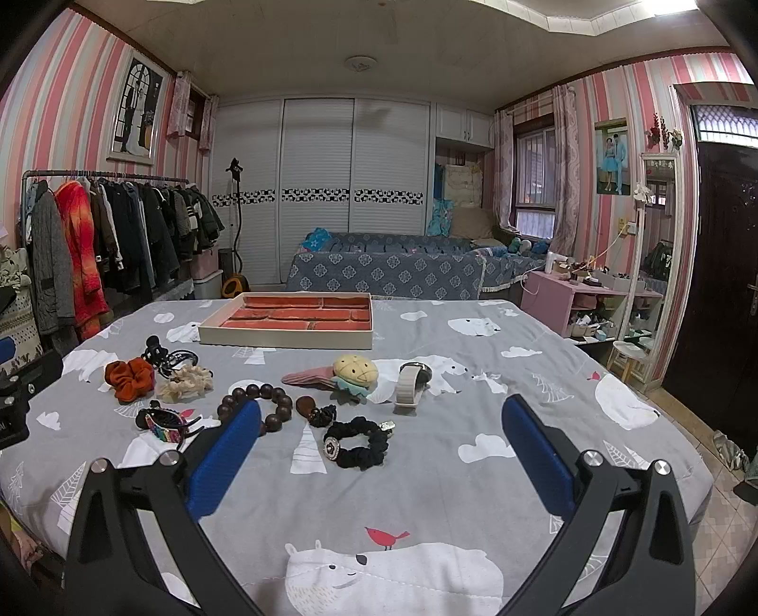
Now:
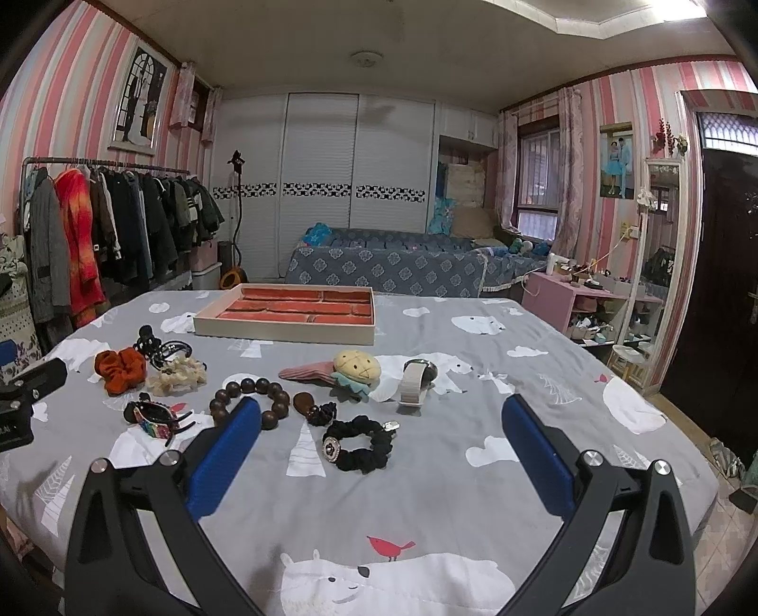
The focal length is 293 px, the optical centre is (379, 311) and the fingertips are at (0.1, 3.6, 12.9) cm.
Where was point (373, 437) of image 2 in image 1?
[371, 436]
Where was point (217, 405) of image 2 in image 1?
[224, 410]
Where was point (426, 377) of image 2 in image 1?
[421, 379]
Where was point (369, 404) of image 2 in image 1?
[367, 405]
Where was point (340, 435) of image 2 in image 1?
[340, 435]
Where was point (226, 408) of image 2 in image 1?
[231, 412]
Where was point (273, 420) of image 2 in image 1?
[277, 422]
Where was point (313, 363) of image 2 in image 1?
[314, 368]
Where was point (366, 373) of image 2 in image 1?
[364, 376]
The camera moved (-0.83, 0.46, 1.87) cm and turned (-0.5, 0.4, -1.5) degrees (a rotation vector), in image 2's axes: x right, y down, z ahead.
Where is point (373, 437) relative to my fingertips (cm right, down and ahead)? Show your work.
In image 1: (371, 436)
Lens distortion: small
Corrected for the turn = (371, 436) rotated by (0.5, -0.4, 1.5) degrees = (366, 433)
Disparity in x = 366 − 373 = -7 px, too small to triangulate
Depth ≈ 26.5 cm
Right of the camera ≈ -0.6 cm
Down from the camera ≈ 12.2 cm
Offset = (right, down, depth) − fingertips = (-0.6, 12.2, 26.5) − (0.1, 3.6, 12.9) = (-0.7, 8.6, 13.6) cm
Between the fingers? no
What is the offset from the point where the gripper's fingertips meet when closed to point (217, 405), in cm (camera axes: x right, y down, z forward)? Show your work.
In image 1: (224, 410)
Lens distortion: too large to triangulate
Depth ≈ 27.7 cm
Right of the camera ≈ -18.0 cm
Down from the camera ≈ 10.5 cm
Offset = (right, down, depth) − fingertips = (-18.0, 10.5, 27.7) − (0.1, 3.6, 12.9) = (-18.1, 6.9, 14.8) cm
Between the fingers? no
